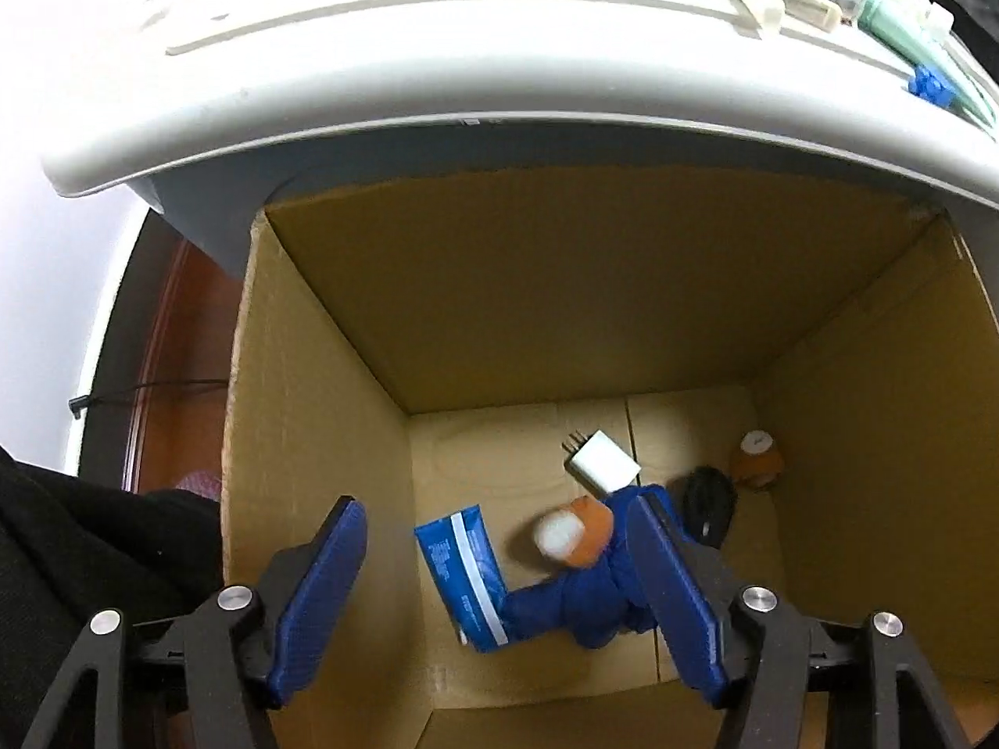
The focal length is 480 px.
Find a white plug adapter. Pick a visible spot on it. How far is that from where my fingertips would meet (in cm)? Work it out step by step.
Where the fingertips would meet: at (496, 512), depth ≈ 13.1 cm
White plug adapter: at (602, 460), depth ≈ 41.4 cm
Forward = object depth − fingertip depth = 41.4 − 13.1 = 28.3 cm
Right of the fingertips ≈ 9.2 cm
Down from the fingertips ≈ 3.0 cm
Total distance = √(forward² + right² + down²) = √(28.3² + 9.2² + 3.0²) = 29.9 cm
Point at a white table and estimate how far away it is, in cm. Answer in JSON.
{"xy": [417, 58], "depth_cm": 12.4}
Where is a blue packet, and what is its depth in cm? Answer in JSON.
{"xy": [456, 570], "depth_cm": 38.9}
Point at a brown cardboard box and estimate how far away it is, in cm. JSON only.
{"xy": [887, 424], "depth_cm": 24.7}
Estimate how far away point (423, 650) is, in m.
0.360
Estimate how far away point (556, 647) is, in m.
0.375
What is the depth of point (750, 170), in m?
0.162
